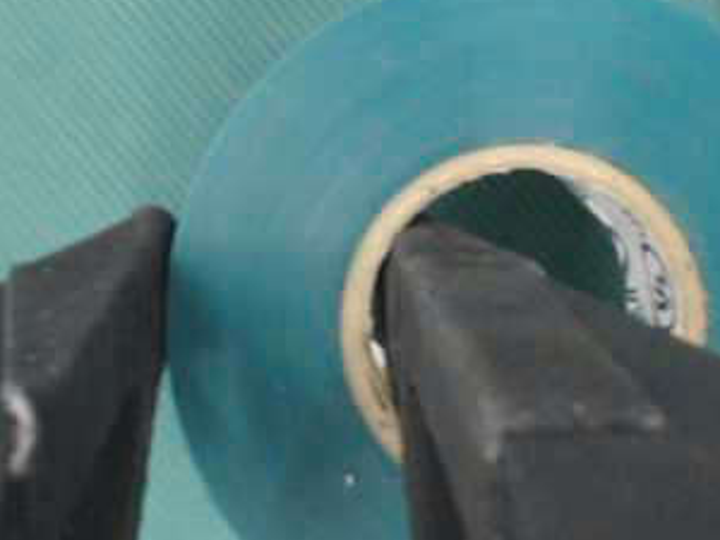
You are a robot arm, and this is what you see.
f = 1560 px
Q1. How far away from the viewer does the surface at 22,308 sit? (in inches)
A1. 4.5

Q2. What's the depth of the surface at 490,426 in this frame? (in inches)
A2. 3.9

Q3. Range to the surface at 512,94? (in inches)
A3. 5.7

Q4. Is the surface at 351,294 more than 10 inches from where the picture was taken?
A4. no

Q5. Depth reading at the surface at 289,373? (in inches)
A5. 5.6

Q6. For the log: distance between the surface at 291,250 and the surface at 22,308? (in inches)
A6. 1.3

